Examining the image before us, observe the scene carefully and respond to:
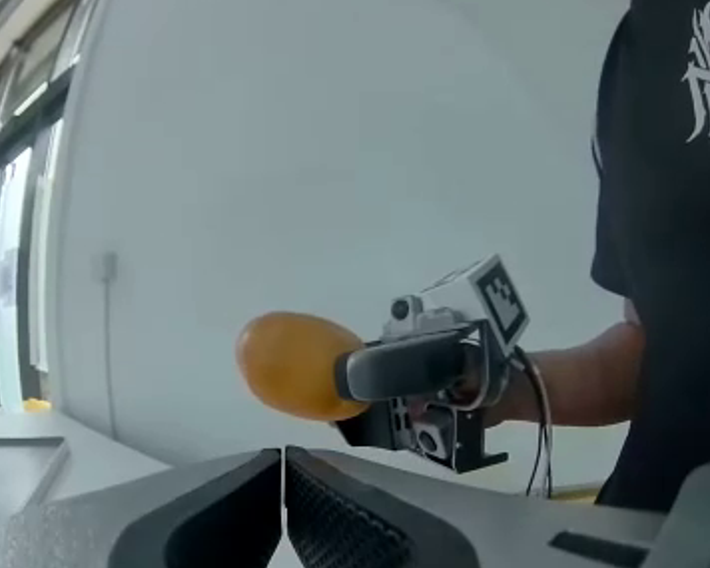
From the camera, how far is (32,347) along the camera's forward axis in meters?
1.090

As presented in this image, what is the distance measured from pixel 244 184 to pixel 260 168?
5.5cm

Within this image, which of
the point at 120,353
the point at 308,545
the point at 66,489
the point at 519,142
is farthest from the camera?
the point at 120,353

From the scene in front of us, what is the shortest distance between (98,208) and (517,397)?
113.6cm

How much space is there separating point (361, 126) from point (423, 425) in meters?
0.624

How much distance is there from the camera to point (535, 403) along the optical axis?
10.33 inches

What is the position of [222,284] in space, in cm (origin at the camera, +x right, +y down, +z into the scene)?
(-31.0, -0.2, 66.2)

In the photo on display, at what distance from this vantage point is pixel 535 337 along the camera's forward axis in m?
0.576

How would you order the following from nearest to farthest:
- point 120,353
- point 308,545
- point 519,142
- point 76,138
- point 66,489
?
point 308,545 < point 66,489 < point 519,142 < point 120,353 < point 76,138

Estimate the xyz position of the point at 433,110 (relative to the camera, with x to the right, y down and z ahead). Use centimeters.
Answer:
(18.6, -37.5, 63.2)

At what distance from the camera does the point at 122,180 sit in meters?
0.729

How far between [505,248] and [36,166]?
2450 millimetres

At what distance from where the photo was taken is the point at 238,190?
26.54 inches

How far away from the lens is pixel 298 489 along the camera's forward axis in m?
0.089

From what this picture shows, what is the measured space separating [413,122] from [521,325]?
21.17 inches

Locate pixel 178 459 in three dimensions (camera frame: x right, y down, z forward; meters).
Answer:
(-0.457, 0.488, 0.645)

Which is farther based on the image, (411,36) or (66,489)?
(411,36)

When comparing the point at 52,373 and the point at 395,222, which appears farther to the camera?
the point at 52,373

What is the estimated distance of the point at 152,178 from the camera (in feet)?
2.337

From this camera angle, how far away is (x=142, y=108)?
0.742m

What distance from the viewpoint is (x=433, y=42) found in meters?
0.643

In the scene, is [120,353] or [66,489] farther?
[120,353]

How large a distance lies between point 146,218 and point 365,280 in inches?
24.92
